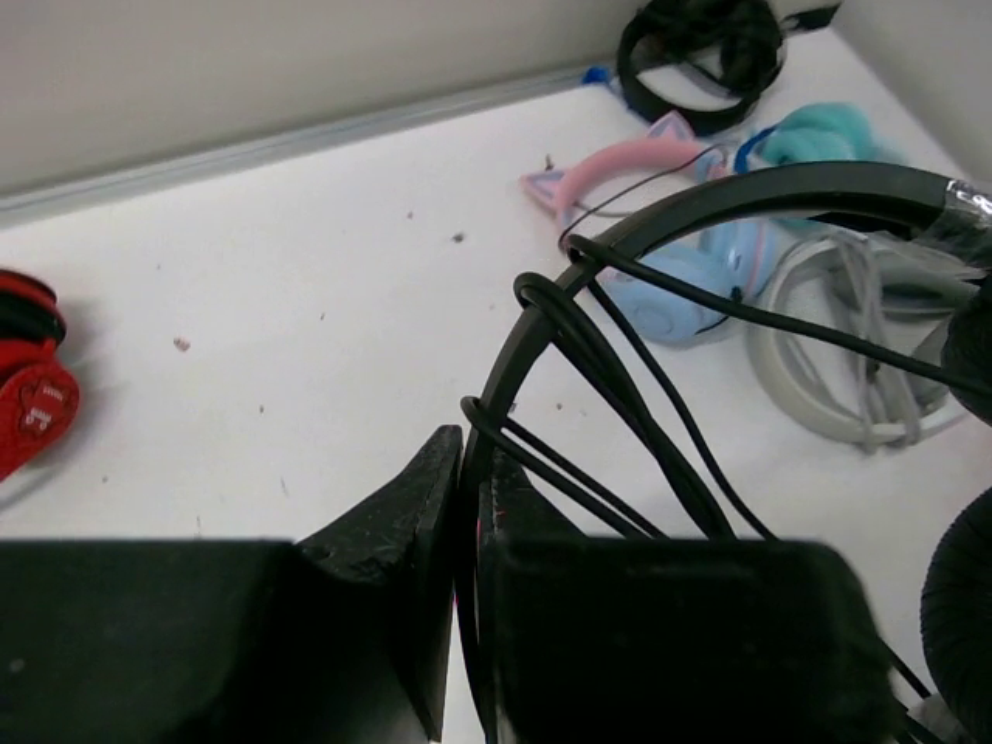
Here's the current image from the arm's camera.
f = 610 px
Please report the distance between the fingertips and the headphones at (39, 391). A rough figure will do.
0.40 m
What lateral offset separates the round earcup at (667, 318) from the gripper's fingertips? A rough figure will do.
Right by 0.14 m
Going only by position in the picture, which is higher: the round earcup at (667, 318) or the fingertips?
The round earcup at (667, 318)
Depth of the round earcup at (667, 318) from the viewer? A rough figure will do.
0.48 m
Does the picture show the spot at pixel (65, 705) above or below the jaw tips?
Below
